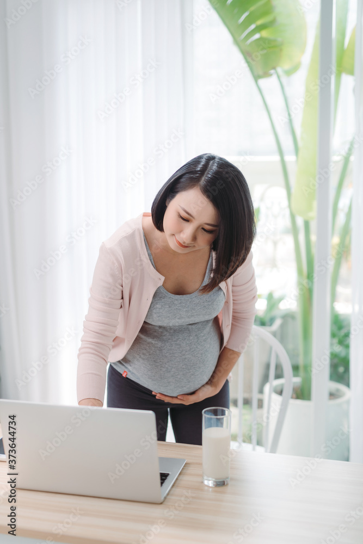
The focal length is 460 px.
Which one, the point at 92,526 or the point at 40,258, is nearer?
the point at 92,526

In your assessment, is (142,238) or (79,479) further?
(142,238)

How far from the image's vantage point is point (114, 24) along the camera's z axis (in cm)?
205

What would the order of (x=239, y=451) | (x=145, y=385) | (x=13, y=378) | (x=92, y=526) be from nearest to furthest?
(x=92, y=526)
(x=239, y=451)
(x=145, y=385)
(x=13, y=378)

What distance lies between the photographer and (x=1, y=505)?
0.86 m

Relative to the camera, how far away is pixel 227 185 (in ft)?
3.46

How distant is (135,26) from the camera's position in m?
2.04

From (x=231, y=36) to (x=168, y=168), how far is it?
631 mm

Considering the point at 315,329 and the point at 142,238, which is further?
the point at 315,329

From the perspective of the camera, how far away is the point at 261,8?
1.92m

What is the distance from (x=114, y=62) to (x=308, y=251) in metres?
1.24

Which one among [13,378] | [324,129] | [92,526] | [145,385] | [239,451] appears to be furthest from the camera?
[13,378]

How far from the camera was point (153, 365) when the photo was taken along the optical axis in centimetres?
130

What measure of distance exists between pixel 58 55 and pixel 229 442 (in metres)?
1.96

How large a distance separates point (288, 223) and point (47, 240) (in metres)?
1.18

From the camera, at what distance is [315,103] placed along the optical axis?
2.00m

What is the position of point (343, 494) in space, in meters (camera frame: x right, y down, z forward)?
(0.32, 0.44, 0.90)

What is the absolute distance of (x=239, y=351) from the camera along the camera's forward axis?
4.80 ft

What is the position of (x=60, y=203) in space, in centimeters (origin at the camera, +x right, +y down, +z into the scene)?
(-60, -34, 226)

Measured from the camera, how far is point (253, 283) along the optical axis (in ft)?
4.68

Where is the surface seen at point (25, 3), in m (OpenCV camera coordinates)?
(-0.72, -1.24, 2.12)

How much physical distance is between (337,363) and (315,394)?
0.64 ft

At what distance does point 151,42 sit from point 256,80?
0.49 m
